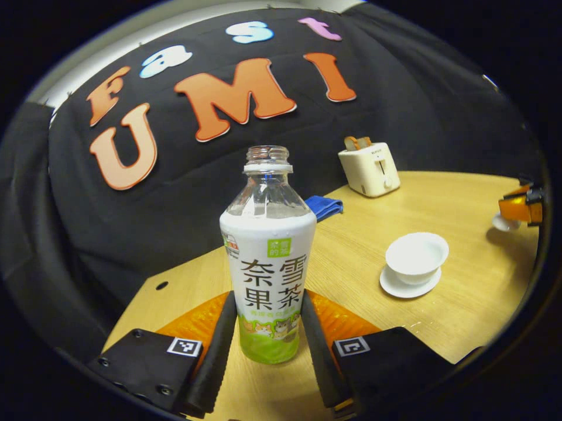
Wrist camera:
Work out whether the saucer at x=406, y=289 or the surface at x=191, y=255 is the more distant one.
the surface at x=191, y=255
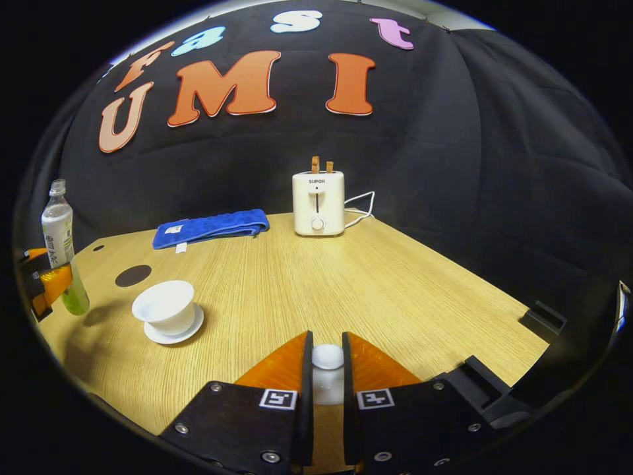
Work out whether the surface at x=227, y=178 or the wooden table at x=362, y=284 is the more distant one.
the surface at x=227, y=178
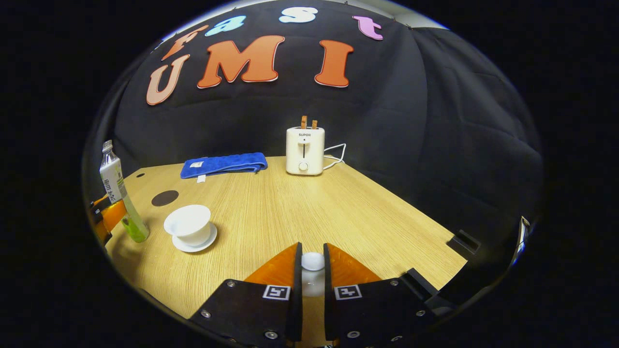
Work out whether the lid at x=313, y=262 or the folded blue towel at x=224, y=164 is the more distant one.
the folded blue towel
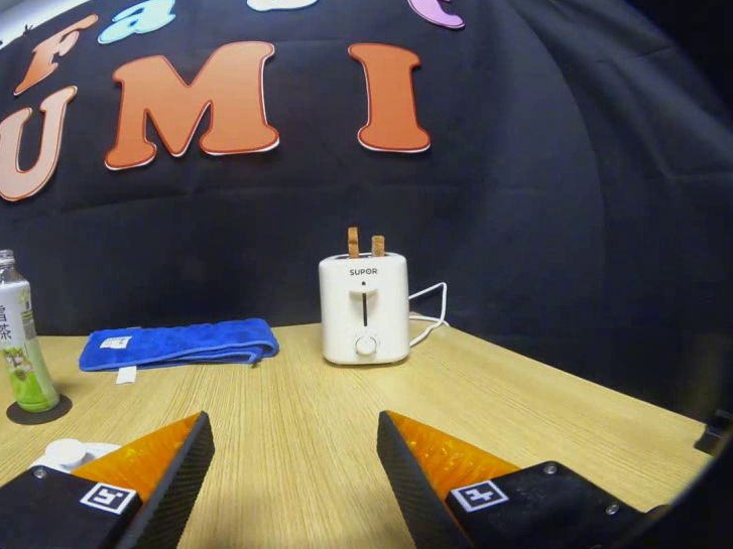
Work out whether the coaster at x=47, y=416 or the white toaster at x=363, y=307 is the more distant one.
the white toaster
